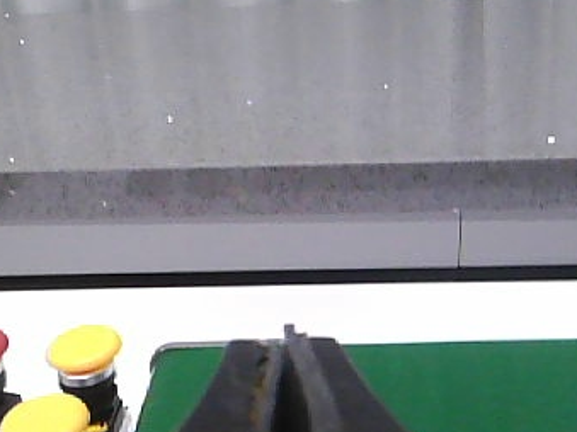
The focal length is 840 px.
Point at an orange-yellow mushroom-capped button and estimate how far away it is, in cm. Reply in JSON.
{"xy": [84, 349], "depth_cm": 42.4}
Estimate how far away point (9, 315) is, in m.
0.606
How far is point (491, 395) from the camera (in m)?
0.378
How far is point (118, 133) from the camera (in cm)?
66.9
